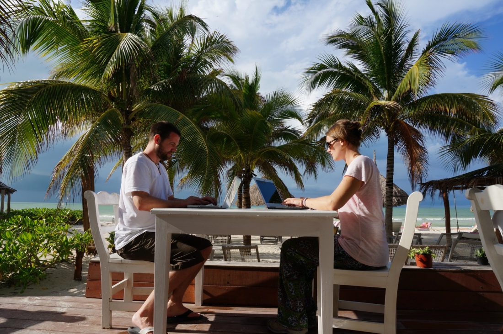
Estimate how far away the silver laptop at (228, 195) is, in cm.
261.7
